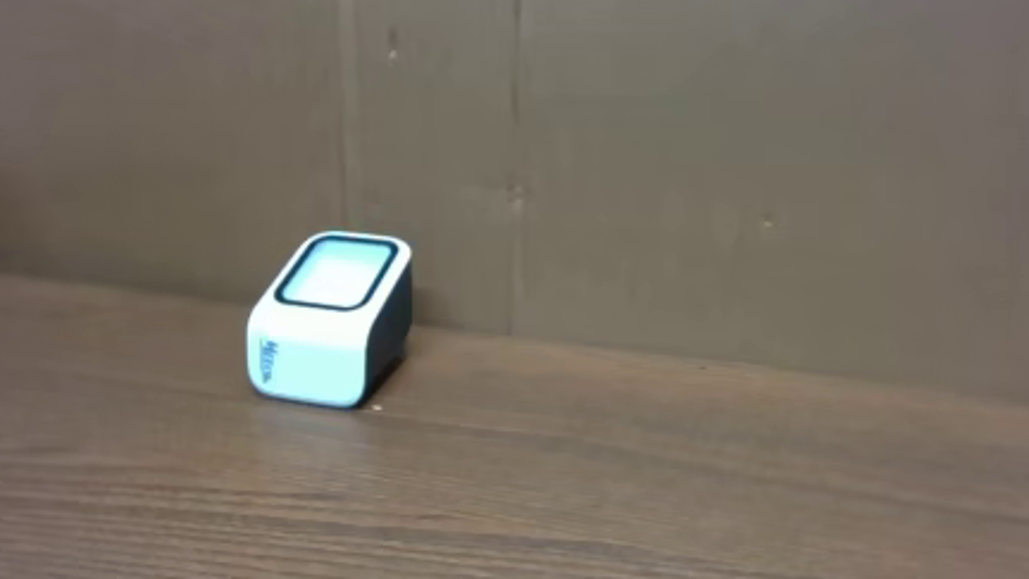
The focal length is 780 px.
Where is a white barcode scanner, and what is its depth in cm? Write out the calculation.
Location: (332, 315)
Opposite edges: (251, 319), (410, 319)
Apparent size = 410 - 251 = 159 px
True size: about 11.4 cm
Distance = focal length * true size / apparent size = 780 * 11.4 / 159 = 55.9 cm
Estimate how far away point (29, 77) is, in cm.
68.4
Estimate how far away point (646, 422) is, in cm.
52.6
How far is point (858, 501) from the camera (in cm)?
45.1
